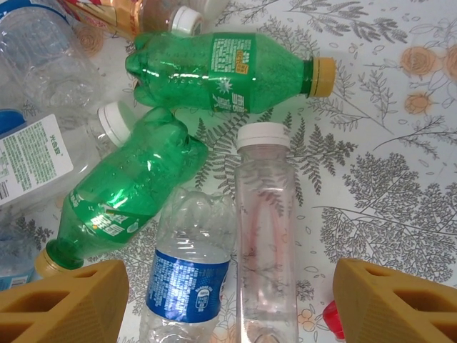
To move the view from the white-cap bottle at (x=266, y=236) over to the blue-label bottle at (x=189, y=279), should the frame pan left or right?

left

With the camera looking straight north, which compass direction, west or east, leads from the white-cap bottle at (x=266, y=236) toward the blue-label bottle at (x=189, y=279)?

west

